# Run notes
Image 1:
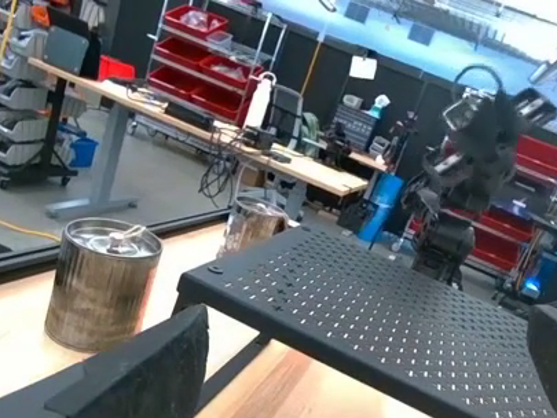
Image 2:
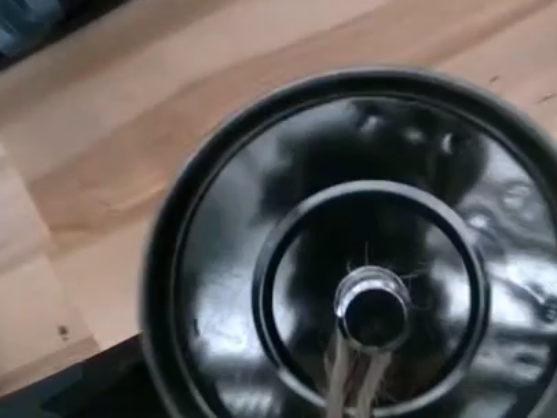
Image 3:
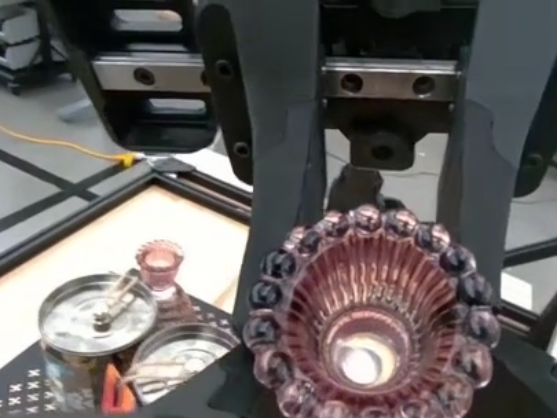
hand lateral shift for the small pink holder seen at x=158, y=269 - 14.5 centimeters left
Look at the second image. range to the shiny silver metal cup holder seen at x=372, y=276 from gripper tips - 4.1 centimeters
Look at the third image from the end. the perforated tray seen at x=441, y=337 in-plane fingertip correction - 5.9 centimeters right / 9.4 centimeters down
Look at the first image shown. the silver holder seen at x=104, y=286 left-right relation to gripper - Left
